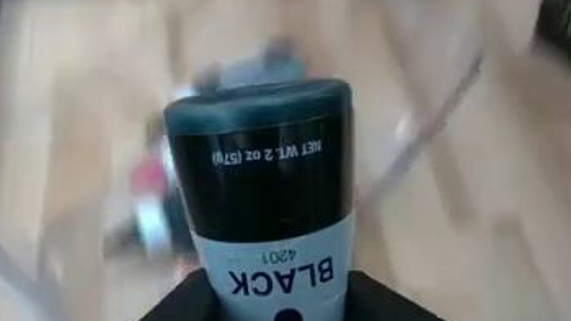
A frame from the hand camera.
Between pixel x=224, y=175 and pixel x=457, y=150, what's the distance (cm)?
Approximately 31.9 cm.

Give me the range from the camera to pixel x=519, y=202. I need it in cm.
Roughly 36.0 cm from the viewpoint.

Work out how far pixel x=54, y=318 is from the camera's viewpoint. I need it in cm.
Approximately 29.1 cm.

